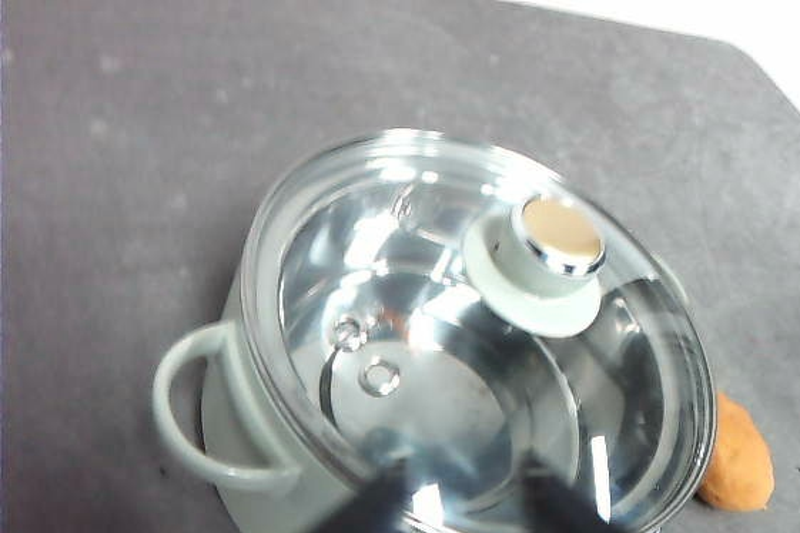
From the end effector fingertips to the lid near <471, 334> it is 32 cm.
